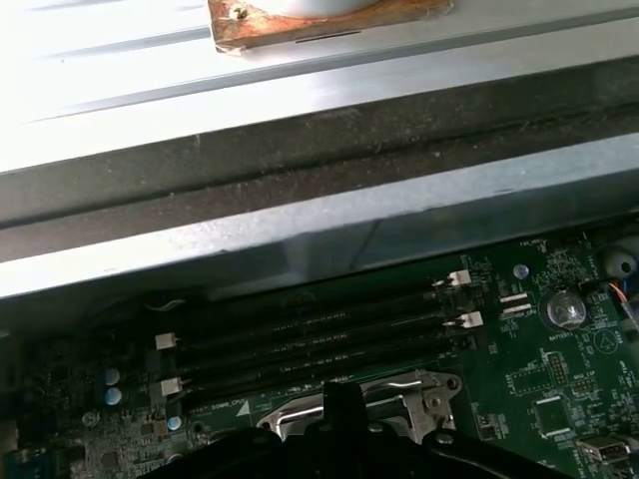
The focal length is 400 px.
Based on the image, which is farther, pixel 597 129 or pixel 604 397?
pixel 604 397

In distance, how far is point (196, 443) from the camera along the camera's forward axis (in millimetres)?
188

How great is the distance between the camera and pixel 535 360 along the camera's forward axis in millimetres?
200

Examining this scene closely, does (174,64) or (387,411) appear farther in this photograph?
(174,64)

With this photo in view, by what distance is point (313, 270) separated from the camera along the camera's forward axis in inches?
6.94

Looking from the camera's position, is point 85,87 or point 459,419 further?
point 85,87

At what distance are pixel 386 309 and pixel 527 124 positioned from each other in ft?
0.488

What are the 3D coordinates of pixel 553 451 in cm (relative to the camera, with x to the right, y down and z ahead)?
(11.4, 10.1, 19.0)

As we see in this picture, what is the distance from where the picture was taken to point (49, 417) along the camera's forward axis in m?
0.189

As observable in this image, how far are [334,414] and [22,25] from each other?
0.316 m

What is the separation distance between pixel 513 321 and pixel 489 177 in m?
0.169

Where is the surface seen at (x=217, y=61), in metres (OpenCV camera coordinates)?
(-0.067, -0.119, 0.255)

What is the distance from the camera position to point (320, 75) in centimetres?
25.5

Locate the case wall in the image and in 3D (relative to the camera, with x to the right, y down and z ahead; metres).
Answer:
[299, 230], at (-0.003, -0.002, 0.058)

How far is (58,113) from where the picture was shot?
0.246 m

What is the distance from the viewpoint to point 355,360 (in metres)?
0.196

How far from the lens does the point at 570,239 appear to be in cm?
21.4

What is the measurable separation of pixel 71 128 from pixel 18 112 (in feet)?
0.118
